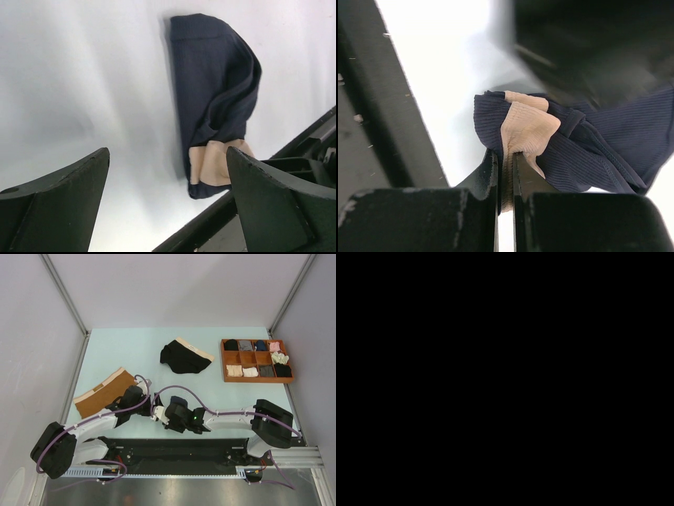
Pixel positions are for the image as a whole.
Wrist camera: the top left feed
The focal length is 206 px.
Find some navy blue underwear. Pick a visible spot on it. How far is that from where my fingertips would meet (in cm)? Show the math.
Where the fingertips would meet: pixel (166, 152), depth ≈ 14.9 cm
Navy blue underwear: pixel (216, 89), depth ≈ 20.8 cm
Ahead = object depth - fingertip depth = 20.8 - 14.9 = 5.9 cm
Right of the fingertips ≈ 4.9 cm
Down from the fingertips ≈ -5.6 cm
Total distance = √(ahead² + right² + down²) = √(5.9² + 4.9² + (-5.6)²) = 9.5 cm
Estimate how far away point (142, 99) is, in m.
0.18
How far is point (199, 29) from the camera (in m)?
0.19
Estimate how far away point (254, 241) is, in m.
0.10
